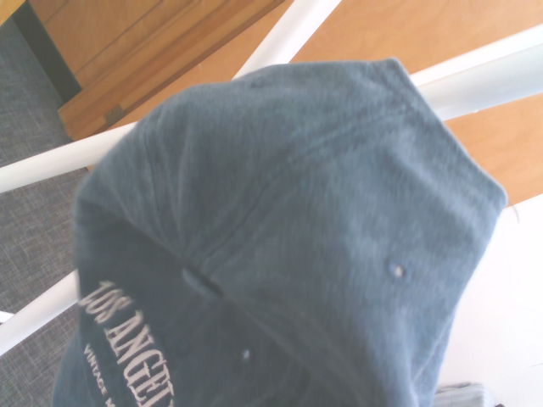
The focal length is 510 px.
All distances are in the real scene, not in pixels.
Work out how far the spot at (478, 147) is from the spot at (375, 13). Tell me briefly.
About 0.50 metres apart.
Looking at this photo, what's the depth of the spot at (375, 13)? Answer in a sentence.
It's roughly 1.36 metres from the lens.
camera to the spot at (514, 194) distance pls
Tell me briefly.
Maybe 1.56 metres.
I'd like the distance from the camera to the spot at (405, 60). Tell me briefly.
Close to 1.39 metres.
